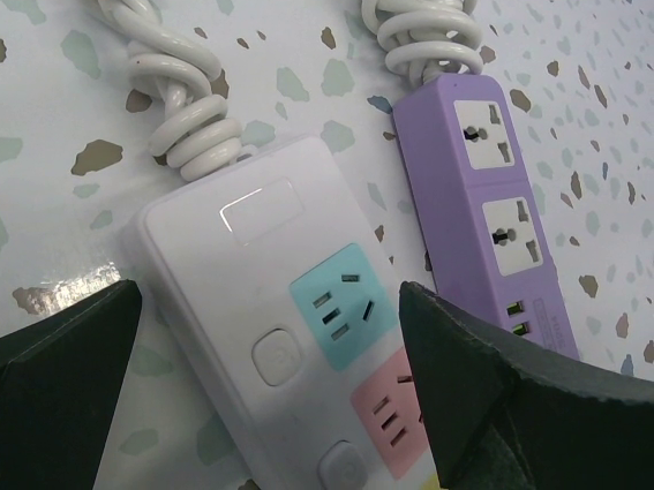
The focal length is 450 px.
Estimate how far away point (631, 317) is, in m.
0.297
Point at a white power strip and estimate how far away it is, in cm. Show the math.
Position in the image: (265, 265)
Endpoints: (204, 385), (395, 281)
Size in the image = √((395 - 204)² + (385 - 281)²) = 217 px
Physical size ≈ 7.6 cm
Distance = focal length × physical size / size in the image = 450 × 7.6 / 217 = 15.8 cm
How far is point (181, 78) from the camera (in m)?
0.155
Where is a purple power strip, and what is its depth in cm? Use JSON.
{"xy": [478, 216], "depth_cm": 19.8}
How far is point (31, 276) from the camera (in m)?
0.140
